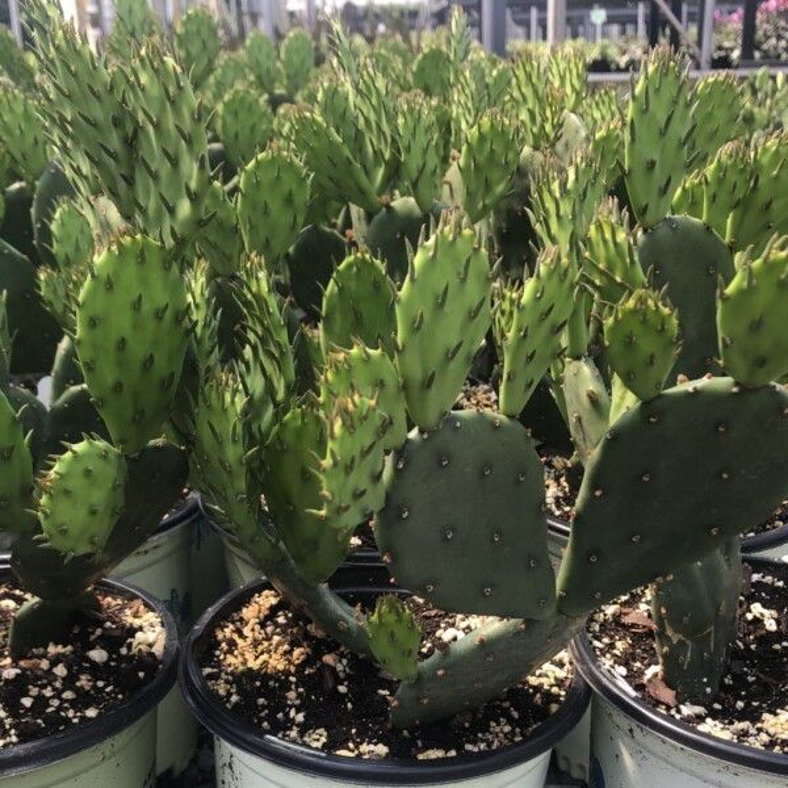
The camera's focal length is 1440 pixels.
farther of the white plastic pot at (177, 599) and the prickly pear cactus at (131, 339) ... The white plastic pot
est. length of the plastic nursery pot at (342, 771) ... 16.8 cm
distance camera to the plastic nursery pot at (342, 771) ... 63.6 cm
